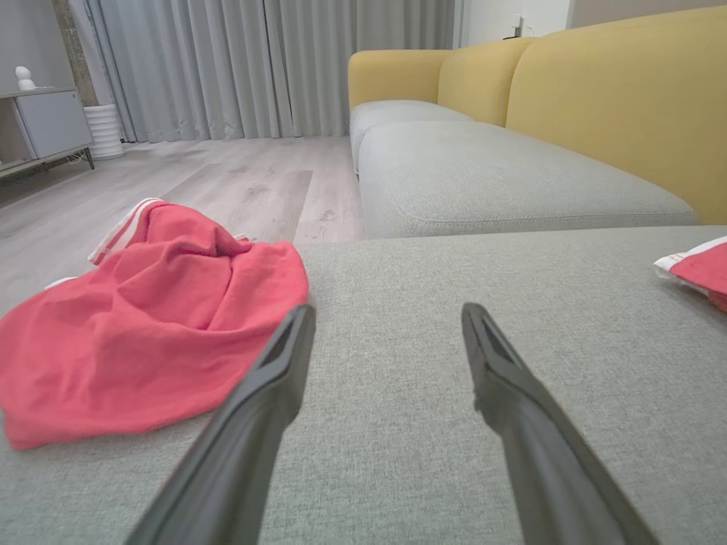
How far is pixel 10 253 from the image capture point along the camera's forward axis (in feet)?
4.565

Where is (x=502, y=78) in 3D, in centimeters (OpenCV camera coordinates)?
(58.7, -82.1, 154.4)

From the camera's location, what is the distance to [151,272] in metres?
0.222

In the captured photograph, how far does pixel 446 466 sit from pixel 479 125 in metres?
1.402

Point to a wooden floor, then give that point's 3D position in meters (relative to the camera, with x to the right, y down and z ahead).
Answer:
(17,228), at (-1.477, -0.189, 1.621)

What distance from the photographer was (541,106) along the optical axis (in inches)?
48.75

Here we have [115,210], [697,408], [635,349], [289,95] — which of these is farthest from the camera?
[289,95]

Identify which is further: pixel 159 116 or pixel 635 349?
pixel 159 116

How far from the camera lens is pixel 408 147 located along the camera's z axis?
97.7cm

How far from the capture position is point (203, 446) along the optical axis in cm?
6.3

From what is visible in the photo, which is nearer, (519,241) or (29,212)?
(519,241)

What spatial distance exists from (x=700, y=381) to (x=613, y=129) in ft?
3.011

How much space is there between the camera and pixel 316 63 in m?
3.324

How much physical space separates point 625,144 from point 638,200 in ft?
1.078

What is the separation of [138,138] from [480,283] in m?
4.052

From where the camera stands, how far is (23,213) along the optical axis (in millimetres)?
1794

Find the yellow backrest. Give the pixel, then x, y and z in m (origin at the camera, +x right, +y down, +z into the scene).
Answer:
[698,113], at (0.636, -0.305, 0.651)

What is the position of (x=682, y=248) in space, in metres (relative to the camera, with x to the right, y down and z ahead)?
(0.321, -0.025, 0.345)

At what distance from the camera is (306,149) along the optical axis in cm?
297.1
